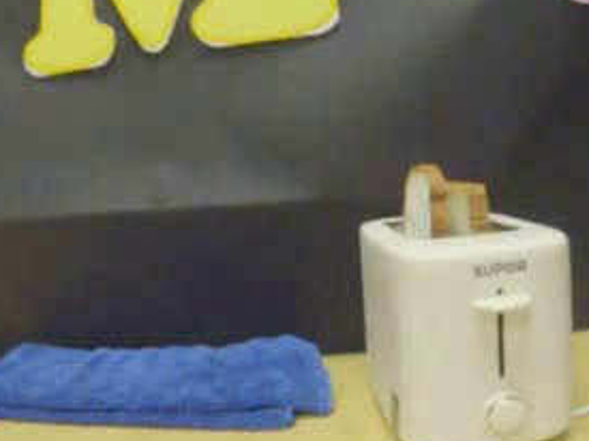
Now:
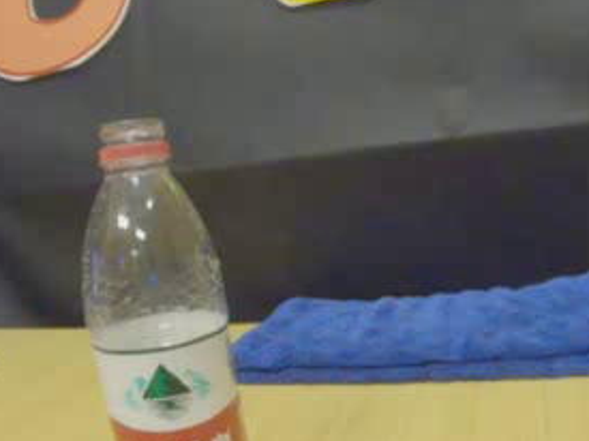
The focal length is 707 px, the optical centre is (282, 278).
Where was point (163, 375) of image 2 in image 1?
moved
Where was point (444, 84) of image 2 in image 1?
[157, 156]
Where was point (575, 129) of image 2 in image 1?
[270, 203]
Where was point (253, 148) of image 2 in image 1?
out of view
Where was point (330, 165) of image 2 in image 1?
[55, 225]
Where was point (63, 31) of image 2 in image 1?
out of view
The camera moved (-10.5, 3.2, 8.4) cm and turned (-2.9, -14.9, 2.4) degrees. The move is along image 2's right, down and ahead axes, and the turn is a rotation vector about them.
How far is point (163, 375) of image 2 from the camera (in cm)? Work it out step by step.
Same point in image 1: it moved, so can't triangulate
Depth by eye ~ 28.2 cm
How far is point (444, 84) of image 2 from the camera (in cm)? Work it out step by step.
Same point in image 1: (157, 156)
Lens distortion: too large to triangulate
Depth by eye ~ 65.7 cm
